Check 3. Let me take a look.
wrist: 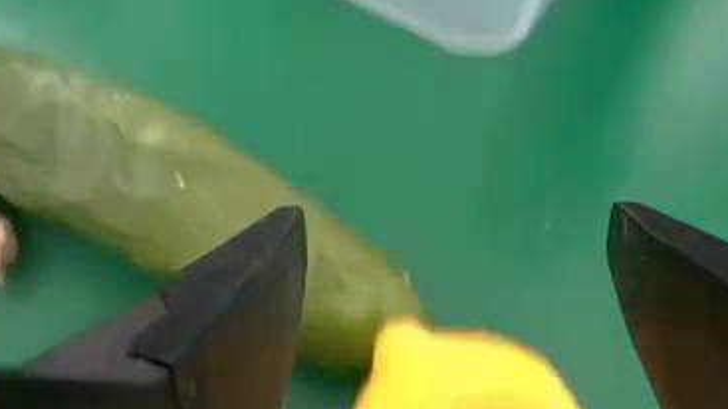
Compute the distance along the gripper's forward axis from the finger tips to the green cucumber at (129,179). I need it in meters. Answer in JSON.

{"result_m": 0.059}

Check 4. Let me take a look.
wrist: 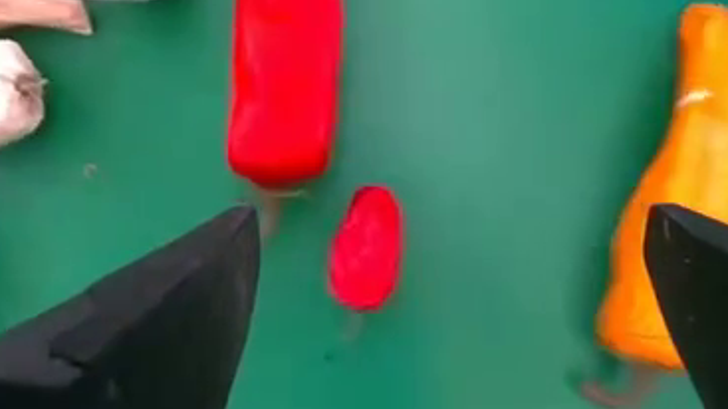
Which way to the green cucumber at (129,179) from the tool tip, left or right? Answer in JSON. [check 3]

{"result": "left"}

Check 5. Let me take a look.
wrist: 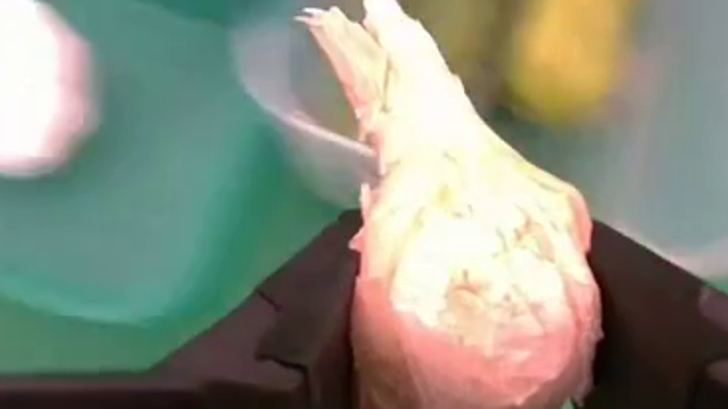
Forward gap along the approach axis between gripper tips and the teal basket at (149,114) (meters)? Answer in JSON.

{"result_m": 0.129}

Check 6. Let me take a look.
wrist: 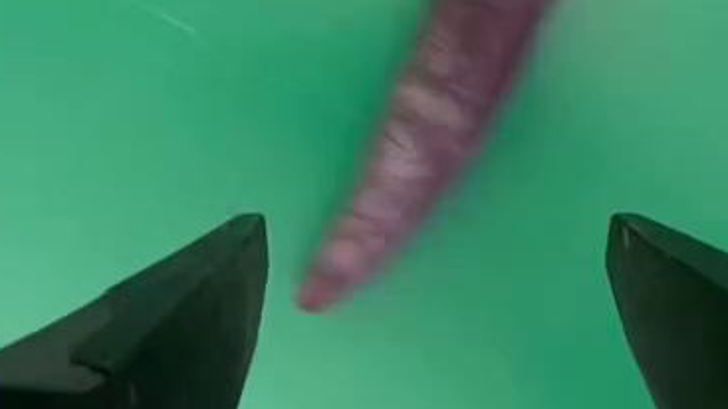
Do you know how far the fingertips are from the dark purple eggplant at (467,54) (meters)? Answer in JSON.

{"result_m": 0.084}

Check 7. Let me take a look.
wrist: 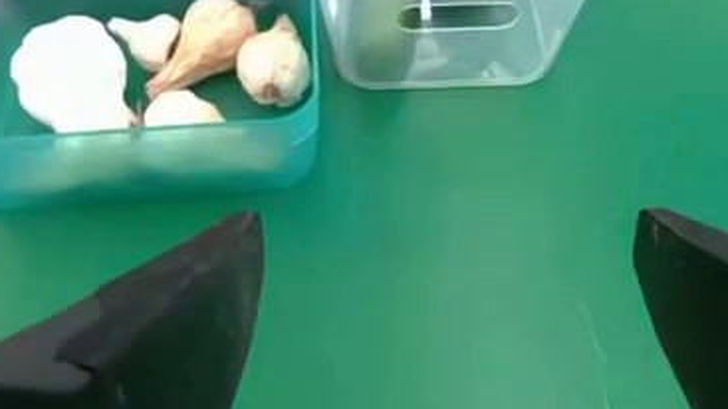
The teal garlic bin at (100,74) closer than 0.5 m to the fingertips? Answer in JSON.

{"result": true}

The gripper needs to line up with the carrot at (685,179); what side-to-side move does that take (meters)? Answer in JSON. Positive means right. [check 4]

{"right_m": 0.083}

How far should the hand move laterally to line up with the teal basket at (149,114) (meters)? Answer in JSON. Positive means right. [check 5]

{"right_m": -0.097}

